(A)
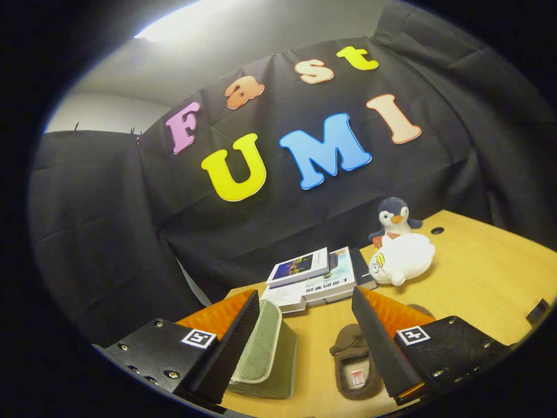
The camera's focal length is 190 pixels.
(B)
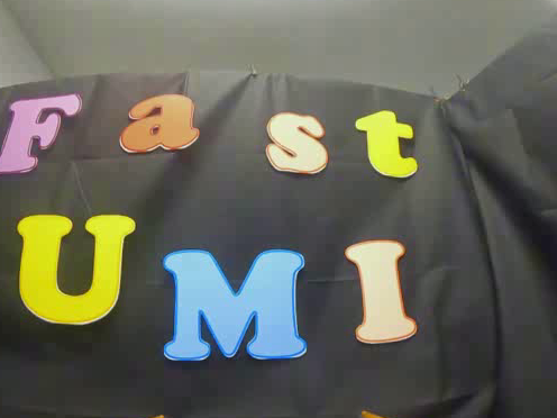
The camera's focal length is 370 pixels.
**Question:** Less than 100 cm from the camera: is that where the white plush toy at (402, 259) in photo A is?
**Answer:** Yes

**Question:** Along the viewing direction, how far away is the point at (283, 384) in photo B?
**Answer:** Around 78.7 cm

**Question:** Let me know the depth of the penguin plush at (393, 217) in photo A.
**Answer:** Around 50.2 cm

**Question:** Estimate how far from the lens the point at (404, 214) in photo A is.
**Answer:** Around 48.7 cm

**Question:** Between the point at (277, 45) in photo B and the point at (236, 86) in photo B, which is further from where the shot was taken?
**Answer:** The point at (277, 45) in photo B

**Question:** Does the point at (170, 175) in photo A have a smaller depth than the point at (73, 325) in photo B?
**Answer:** No

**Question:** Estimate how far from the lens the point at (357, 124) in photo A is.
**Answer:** Around 73.0 cm

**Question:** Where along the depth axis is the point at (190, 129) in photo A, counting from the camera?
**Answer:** Around 94.3 cm

